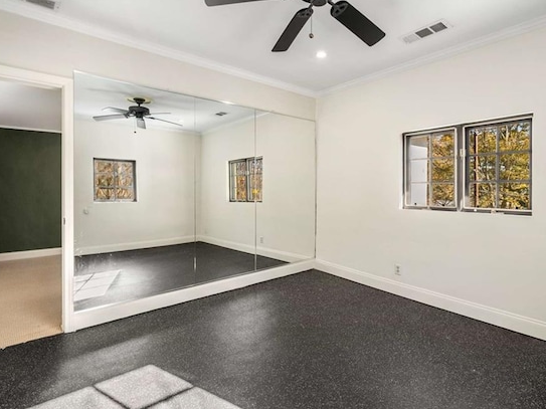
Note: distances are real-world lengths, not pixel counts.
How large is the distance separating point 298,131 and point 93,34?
2810 mm

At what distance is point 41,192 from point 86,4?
5.13 m

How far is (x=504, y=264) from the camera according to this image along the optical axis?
9.51 ft

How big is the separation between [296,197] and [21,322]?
3567 mm

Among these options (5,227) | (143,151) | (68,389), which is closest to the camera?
(68,389)

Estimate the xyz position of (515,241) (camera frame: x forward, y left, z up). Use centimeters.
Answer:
(283, -227, -35)

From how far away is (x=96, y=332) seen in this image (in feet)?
9.35

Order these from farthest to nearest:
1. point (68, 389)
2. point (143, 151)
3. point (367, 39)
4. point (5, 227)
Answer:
point (5, 227), point (143, 151), point (367, 39), point (68, 389)

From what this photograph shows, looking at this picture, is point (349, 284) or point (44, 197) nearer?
point (349, 284)

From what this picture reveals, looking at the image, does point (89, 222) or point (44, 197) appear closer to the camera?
point (89, 222)

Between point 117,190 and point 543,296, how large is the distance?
14.1 feet

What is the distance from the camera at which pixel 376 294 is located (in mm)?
3813

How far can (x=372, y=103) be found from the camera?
4078mm

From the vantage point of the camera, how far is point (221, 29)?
293cm

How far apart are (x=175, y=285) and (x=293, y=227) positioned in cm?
198

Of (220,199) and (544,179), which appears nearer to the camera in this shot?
(544,179)

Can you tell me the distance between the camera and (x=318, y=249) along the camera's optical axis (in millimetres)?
4944

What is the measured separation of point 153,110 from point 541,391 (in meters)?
4.14

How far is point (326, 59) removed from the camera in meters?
3.59

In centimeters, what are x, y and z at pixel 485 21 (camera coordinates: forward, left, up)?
(271, -188, 162)

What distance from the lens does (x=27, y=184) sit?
244 inches

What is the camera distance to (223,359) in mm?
2367

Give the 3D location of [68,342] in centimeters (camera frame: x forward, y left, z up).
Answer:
(266, 174, -118)
